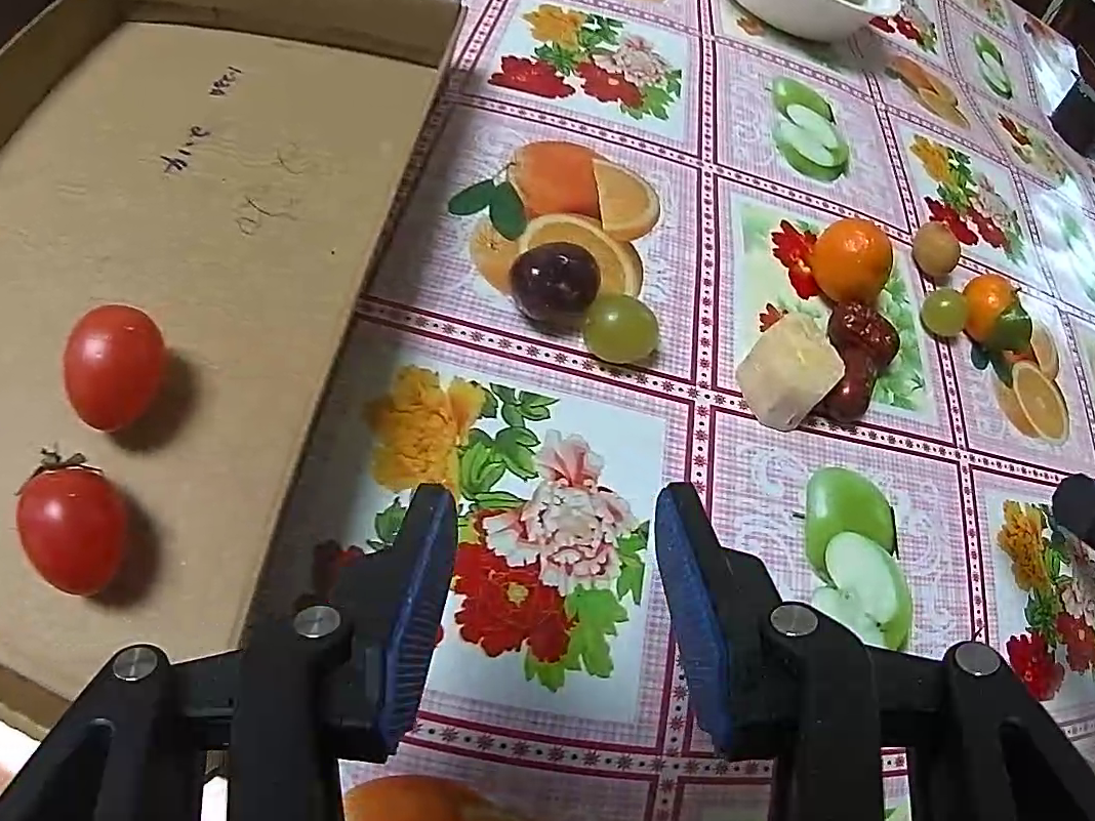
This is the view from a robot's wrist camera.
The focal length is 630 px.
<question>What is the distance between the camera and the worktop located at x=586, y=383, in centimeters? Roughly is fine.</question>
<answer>about 21 cm</answer>
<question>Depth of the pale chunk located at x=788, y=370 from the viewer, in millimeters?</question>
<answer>about 197 mm</answer>
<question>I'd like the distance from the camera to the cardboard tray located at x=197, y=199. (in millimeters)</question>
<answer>about 205 mm</answer>
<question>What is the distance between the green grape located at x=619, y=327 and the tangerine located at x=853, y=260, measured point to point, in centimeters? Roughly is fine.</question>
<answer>about 11 cm</answer>
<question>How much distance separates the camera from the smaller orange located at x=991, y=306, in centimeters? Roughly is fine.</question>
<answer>about 24 cm</answer>
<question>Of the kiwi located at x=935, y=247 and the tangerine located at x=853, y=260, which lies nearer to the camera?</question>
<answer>the tangerine</answer>
